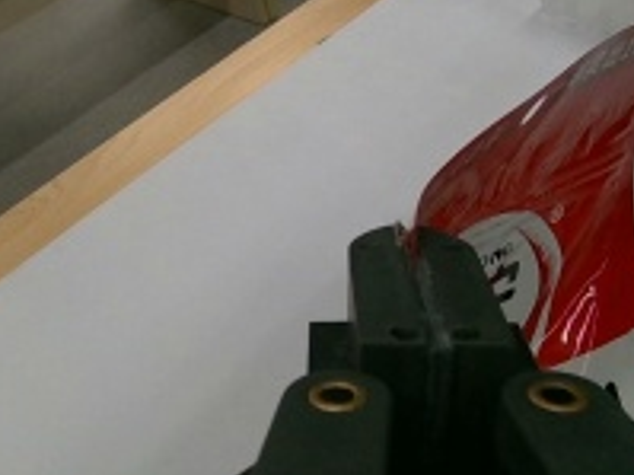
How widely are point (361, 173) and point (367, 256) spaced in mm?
314

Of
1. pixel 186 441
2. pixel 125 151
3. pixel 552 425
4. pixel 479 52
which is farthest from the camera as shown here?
pixel 125 151

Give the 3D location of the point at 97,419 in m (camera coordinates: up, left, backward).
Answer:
(-0.090, 0.108, -0.343)

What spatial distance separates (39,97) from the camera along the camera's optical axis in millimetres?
1791

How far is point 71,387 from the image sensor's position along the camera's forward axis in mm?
360

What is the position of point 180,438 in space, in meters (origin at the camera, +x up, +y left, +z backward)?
(-0.094, 0.064, -0.325)

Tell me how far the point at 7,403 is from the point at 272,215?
0.576 ft

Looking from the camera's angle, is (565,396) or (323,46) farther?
(323,46)

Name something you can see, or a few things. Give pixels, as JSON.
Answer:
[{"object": "packet", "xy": [568, 205]}]

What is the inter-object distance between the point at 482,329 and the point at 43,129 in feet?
5.788

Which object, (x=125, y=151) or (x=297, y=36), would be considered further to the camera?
(x=297, y=36)

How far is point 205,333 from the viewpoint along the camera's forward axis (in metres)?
0.366

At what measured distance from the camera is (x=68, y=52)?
1929 mm

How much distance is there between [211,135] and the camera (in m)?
0.484

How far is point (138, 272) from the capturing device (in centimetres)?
40.8

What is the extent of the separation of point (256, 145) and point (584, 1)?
0.243 m

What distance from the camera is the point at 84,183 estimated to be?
20.03 inches

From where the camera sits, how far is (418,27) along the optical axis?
1.718ft
